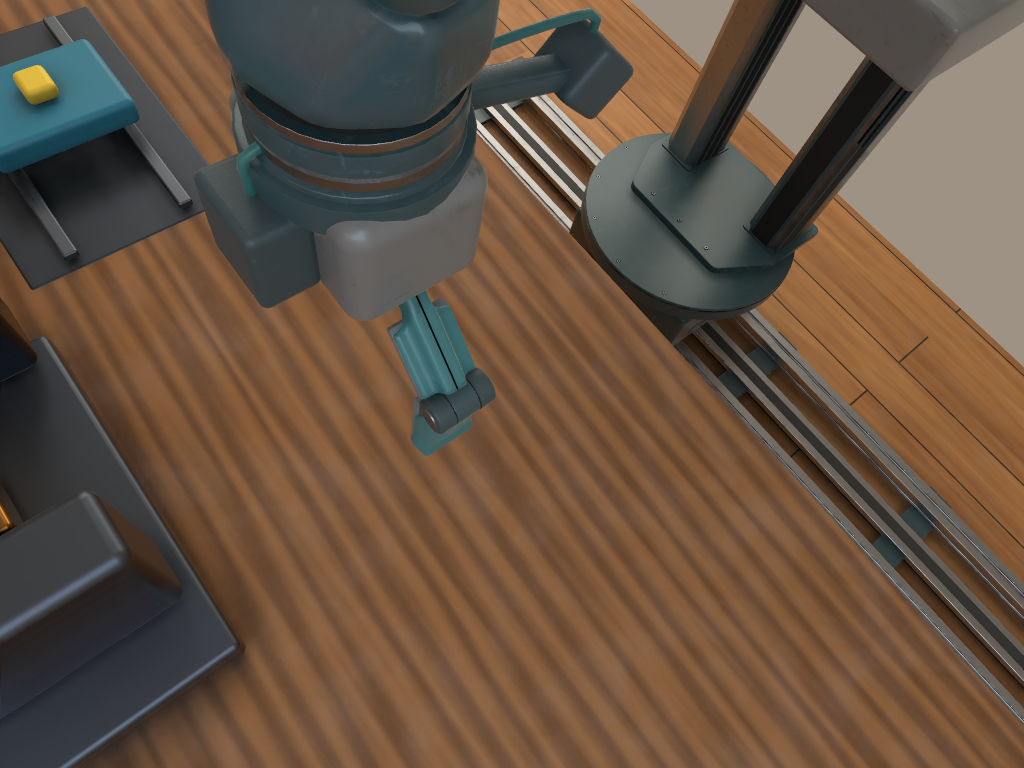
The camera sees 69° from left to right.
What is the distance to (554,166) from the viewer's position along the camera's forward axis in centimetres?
174.9

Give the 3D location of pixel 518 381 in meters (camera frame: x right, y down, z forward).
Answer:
(0.005, -0.002, 0.623)

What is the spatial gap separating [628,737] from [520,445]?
22.6cm

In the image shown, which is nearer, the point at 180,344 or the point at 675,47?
the point at 180,344

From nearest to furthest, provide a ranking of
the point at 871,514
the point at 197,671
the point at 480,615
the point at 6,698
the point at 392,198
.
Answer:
the point at 392,198 → the point at 6,698 → the point at 197,671 → the point at 480,615 → the point at 871,514

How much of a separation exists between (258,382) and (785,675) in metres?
0.462

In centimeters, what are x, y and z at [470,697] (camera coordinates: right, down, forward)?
(-2.9, 21.7, 51.3)

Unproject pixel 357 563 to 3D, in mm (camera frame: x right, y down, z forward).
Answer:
(-113, 131, 540)

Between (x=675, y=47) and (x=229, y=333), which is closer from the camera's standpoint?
(x=229, y=333)

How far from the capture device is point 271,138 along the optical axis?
0.187m

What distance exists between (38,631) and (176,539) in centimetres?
14.0

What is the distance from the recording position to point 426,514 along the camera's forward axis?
56.3 centimetres

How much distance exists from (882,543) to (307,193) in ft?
5.075

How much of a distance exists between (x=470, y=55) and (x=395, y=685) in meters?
0.445

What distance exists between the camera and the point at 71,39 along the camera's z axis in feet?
2.287

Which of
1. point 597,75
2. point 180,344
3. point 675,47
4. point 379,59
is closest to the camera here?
point 379,59

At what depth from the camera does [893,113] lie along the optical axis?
1.107m

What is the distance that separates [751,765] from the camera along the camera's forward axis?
0.521 metres

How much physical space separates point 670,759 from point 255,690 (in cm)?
28.8

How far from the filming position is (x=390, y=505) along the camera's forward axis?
56.2cm

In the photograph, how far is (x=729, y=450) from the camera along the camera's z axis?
0.625 meters

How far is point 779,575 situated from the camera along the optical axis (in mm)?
584

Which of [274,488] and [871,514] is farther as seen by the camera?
[871,514]
